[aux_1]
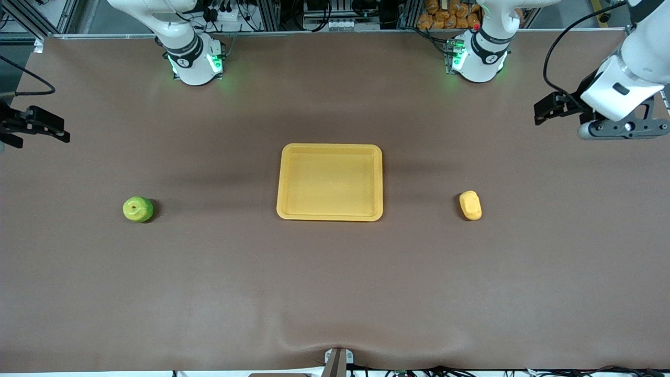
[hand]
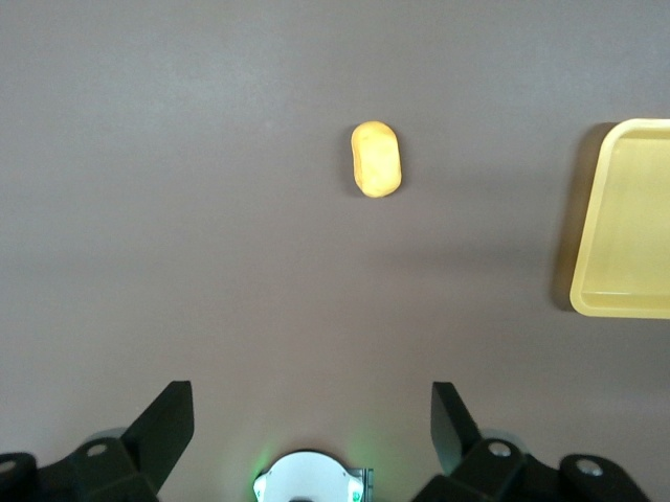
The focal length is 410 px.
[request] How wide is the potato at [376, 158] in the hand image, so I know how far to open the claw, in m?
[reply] 0.058
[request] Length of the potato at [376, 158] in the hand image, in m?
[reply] 0.093
